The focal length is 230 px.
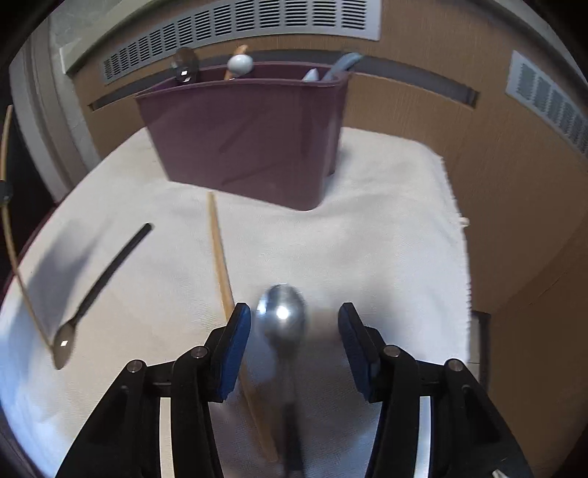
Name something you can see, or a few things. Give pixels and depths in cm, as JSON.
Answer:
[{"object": "metal spoon", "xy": [281, 313], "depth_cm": 12.5}]

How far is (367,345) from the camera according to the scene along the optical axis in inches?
3.11

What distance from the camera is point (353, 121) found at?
0.282 metres

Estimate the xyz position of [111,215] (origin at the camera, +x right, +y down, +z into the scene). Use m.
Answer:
(-0.199, -0.038, 0.188)

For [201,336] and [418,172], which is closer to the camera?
[201,336]

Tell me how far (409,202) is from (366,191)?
41 millimetres

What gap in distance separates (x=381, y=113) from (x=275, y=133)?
22.0cm

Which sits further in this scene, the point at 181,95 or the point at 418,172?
the point at 418,172

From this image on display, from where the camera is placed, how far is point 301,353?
4.42 inches

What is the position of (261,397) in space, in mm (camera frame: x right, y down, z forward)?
(-16, 76, 98)

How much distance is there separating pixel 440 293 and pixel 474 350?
73.0cm

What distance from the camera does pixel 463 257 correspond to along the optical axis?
14.5cm

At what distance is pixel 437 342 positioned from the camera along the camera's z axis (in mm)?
106

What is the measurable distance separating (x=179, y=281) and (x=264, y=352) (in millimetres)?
76

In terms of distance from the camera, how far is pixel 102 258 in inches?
6.06

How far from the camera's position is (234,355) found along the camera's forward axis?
82mm

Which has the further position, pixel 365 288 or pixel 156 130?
pixel 156 130

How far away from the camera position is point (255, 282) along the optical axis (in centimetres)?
14.1
